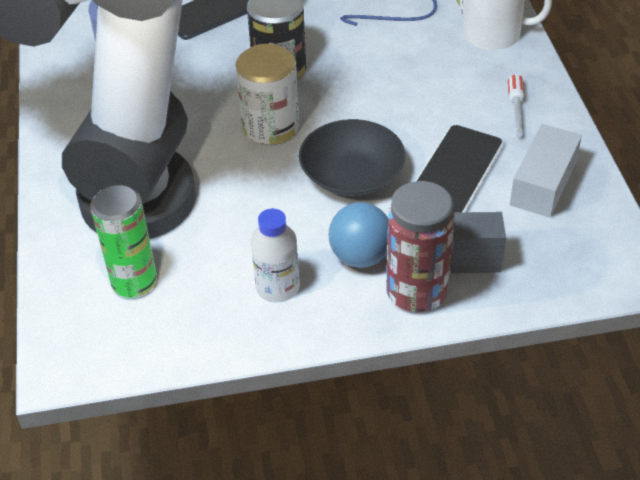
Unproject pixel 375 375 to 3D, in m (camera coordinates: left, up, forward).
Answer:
(-0.115, -0.281, 2.256)

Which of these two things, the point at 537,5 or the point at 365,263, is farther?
the point at 537,5

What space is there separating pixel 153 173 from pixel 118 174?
1.52 inches

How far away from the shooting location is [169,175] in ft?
4.29

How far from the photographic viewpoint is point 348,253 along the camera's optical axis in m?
1.21

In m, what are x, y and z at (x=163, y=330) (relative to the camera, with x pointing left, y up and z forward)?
(0.172, -0.099, 1.193)

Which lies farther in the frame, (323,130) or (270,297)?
(323,130)

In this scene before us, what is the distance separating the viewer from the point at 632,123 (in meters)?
2.76

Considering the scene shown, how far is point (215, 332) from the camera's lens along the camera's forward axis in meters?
1.19

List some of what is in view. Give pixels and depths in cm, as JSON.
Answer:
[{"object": "jar", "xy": [419, 246], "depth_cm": 111.4}, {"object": "bowl", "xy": [352, 156], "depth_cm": 136.7}]

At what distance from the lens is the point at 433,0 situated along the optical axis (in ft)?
5.20

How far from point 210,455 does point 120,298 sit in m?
0.98

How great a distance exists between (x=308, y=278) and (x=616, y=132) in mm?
1710

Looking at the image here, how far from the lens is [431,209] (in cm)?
110.6

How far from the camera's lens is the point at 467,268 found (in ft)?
4.04

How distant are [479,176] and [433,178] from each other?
56 millimetres

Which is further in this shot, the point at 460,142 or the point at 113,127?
the point at 460,142

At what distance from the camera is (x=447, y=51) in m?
1.51
